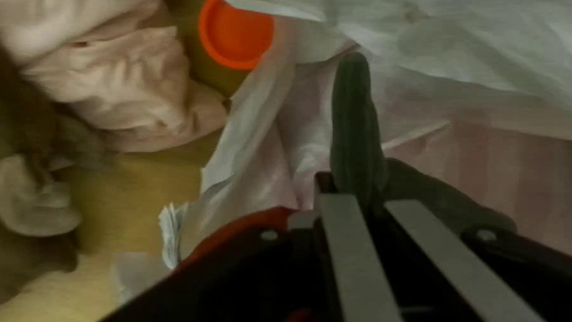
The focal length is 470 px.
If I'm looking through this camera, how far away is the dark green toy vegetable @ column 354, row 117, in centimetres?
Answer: 15.0 centimetres, roughly.
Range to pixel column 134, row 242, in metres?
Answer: Estimated at 0.360 metres.
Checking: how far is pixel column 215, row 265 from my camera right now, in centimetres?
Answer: 10.6 centimetres.
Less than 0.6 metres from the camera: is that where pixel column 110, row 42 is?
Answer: Yes
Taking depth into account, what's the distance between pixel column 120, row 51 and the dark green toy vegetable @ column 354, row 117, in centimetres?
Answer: I get 17.2 centimetres.
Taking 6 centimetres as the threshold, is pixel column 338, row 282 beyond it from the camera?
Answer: Yes
